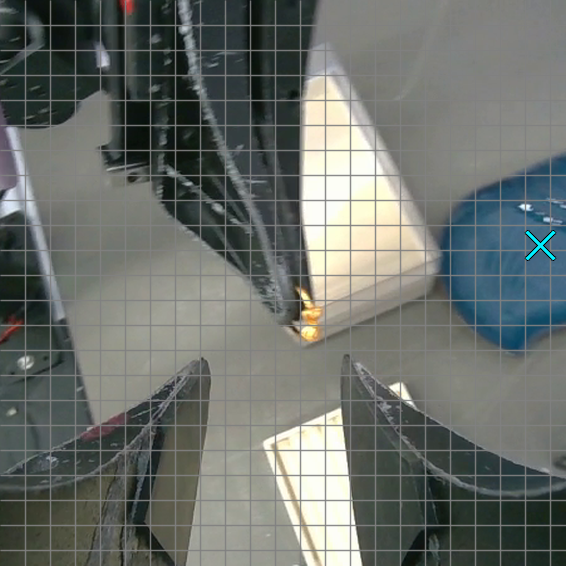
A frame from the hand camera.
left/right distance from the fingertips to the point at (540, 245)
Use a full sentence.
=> The lateral shift required before the jaws line up with the point at (540, 245) is 0.238m to the right.
